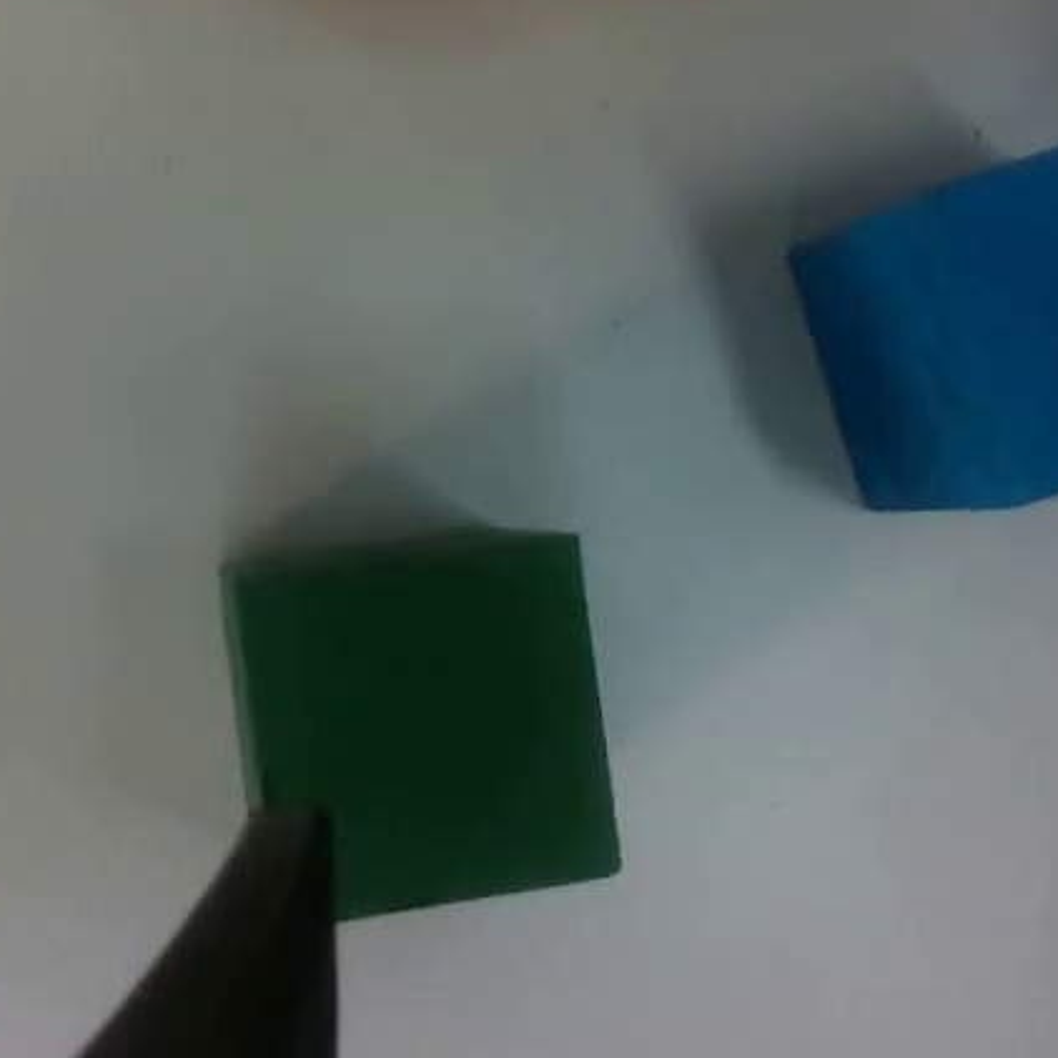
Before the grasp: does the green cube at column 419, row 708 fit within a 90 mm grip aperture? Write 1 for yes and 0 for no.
1
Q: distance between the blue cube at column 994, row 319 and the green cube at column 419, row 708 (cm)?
Around 10.3 cm.
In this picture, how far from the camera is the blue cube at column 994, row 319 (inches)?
About 9.1 in from the camera.
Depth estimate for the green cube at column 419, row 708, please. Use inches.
It's 8.4 in away.
